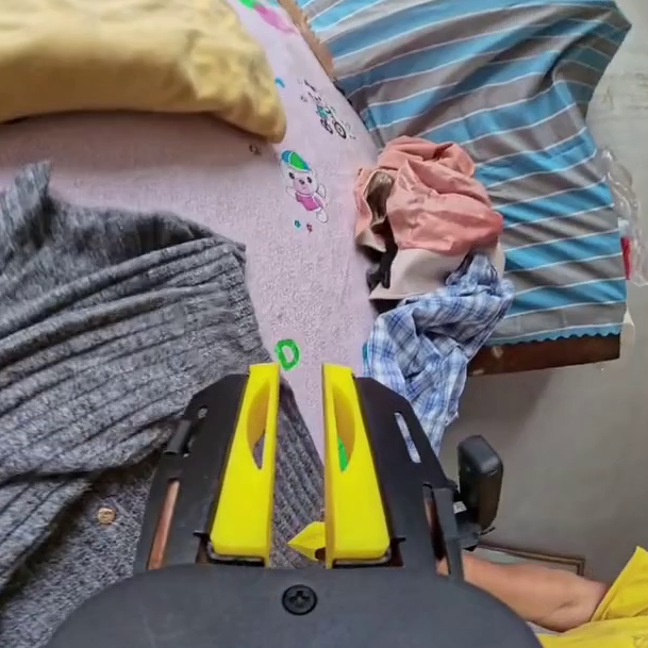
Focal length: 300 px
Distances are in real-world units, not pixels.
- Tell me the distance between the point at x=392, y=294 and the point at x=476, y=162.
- Around 0.513 meters.
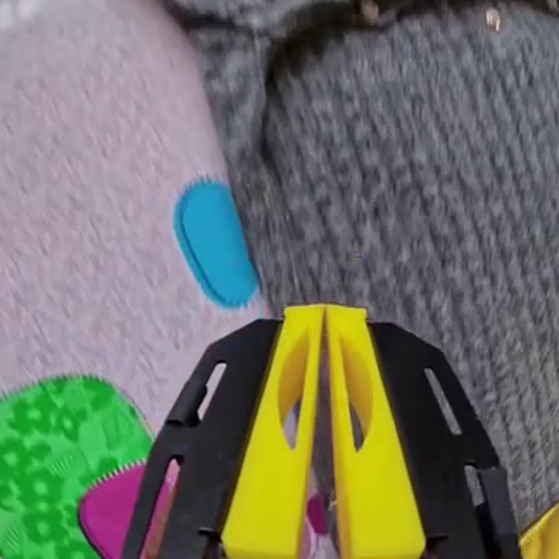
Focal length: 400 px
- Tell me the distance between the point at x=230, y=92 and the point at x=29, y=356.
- Around 0.160 meters.
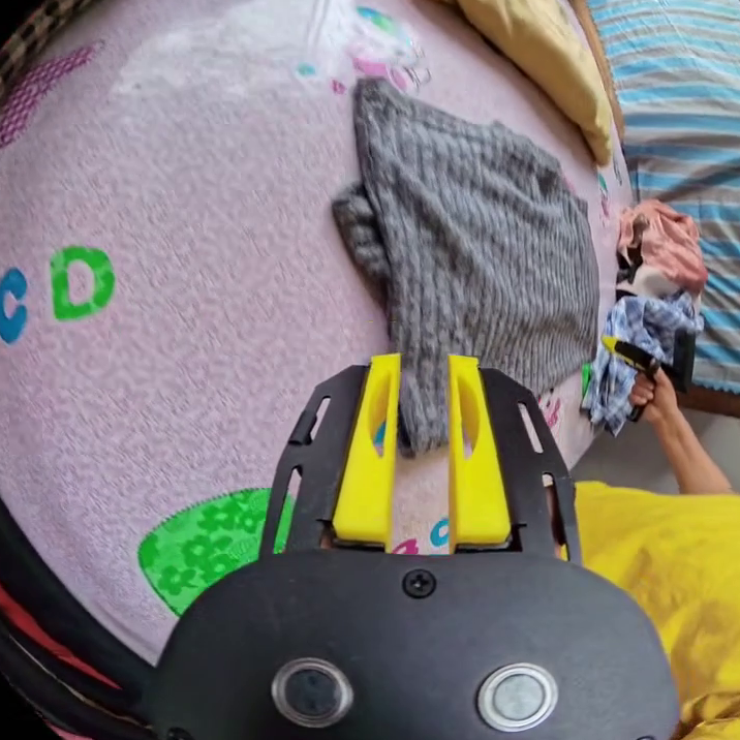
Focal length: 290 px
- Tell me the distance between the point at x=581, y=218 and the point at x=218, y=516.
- Around 0.549 meters.
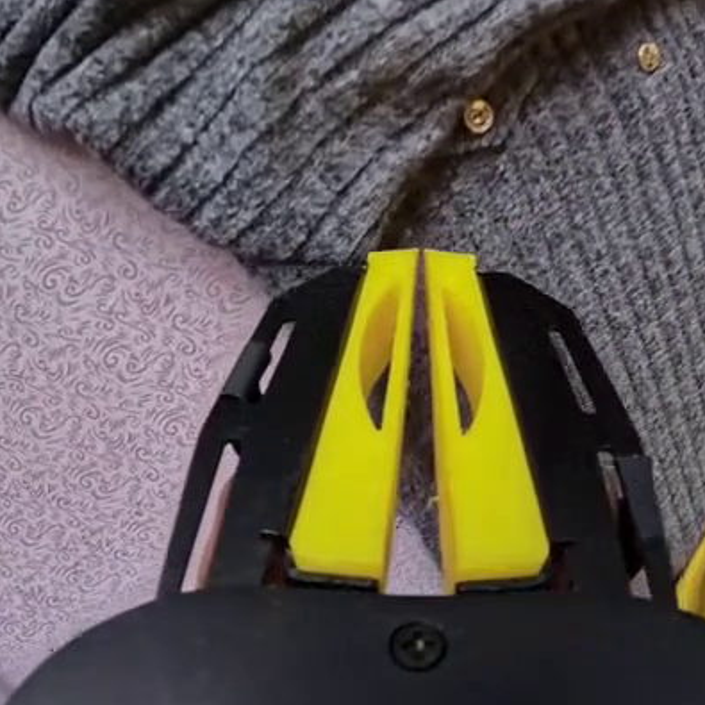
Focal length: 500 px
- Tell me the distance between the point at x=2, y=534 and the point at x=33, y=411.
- Around 0.064 meters.
